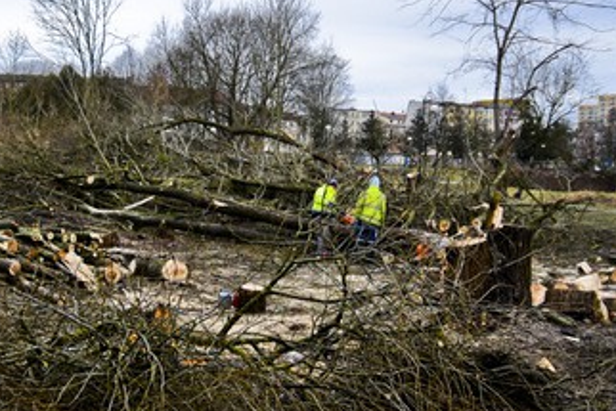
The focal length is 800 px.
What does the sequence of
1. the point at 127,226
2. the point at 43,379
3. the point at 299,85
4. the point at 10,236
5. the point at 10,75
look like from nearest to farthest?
the point at 43,379 < the point at 10,236 < the point at 127,226 < the point at 10,75 < the point at 299,85

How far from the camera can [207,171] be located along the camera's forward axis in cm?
1247

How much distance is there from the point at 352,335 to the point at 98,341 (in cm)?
142

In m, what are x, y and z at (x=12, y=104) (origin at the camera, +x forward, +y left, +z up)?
(17.46, 6.74, 2.33)

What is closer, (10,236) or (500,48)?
(10,236)

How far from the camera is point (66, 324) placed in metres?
4.17

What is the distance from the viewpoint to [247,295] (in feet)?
17.8

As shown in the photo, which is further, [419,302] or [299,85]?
[299,85]

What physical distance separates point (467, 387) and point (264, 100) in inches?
878

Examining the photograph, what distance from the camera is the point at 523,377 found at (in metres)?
4.74

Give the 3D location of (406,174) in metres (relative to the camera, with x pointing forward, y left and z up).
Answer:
(12.38, -1.38, 0.45)

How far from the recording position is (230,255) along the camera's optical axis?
1015cm

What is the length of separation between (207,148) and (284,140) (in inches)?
69.8

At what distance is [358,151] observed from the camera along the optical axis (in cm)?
1512

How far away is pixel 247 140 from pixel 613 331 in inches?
311

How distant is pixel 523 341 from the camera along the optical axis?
654 centimetres

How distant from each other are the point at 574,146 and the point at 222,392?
50417 millimetres

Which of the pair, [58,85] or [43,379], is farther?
[58,85]

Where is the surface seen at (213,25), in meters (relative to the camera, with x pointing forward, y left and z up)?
(33.16, 4.00, 7.47)

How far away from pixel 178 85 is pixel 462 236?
72.0 feet

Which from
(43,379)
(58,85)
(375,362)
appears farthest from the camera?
(58,85)

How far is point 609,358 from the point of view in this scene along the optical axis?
6003 millimetres

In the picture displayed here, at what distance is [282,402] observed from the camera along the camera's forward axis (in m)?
4.01
